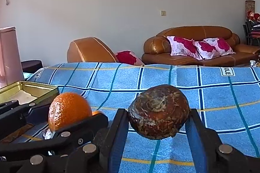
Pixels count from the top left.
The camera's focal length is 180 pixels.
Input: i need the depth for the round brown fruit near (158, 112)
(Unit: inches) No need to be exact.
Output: 4 in
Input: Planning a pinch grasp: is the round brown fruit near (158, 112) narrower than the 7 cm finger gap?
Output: Yes
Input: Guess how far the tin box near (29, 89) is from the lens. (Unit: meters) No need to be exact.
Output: 0.45 m
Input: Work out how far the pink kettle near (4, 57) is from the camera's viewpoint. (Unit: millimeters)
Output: 453 mm
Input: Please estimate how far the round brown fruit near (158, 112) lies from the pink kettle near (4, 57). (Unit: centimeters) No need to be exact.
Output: 62 cm
